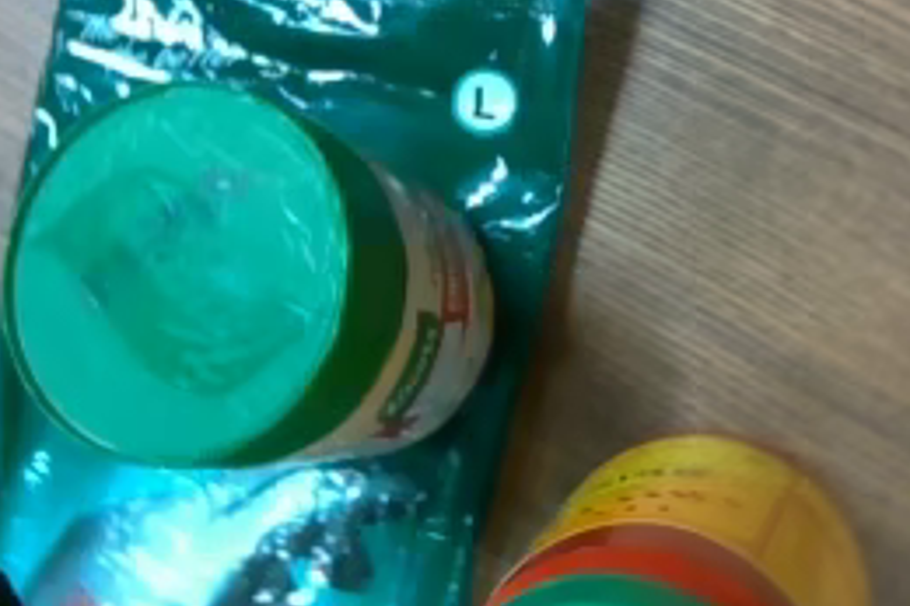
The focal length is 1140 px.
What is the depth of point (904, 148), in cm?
25.8
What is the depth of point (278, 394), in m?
0.18
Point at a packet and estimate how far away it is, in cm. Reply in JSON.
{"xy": [246, 597], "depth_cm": 26.0}
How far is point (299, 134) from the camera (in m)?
0.19
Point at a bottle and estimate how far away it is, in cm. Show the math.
Pixel: (246, 285)
Endpoints: (238, 464), (256, 101)
Apparent size = √((256 - 238)² + (464 - 101)²) = 363 px
Physical size ≈ 6.0 cm
Distance = focal length × physical size / apparent size = 1140 × 6.0 / 363 = 18.8 cm
